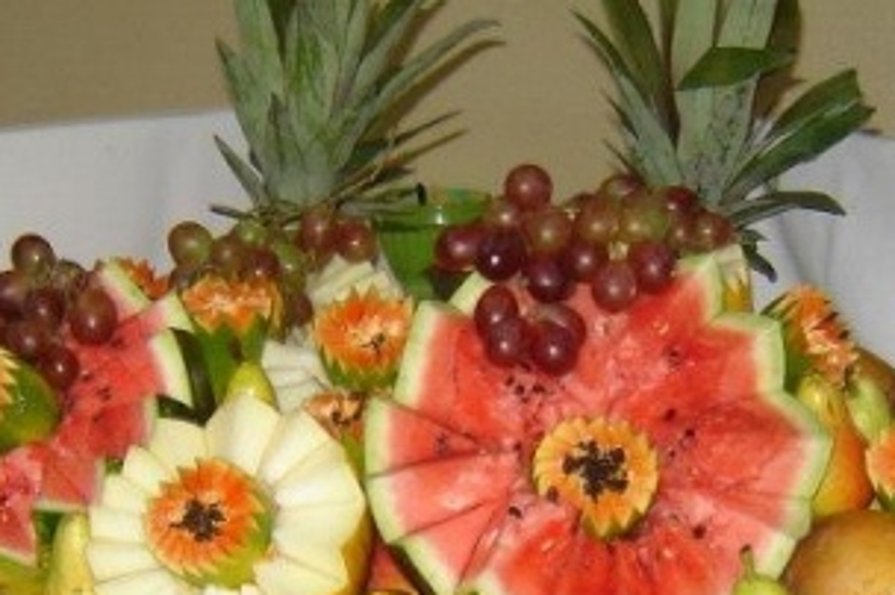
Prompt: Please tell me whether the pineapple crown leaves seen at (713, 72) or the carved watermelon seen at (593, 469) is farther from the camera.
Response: The pineapple crown leaves.

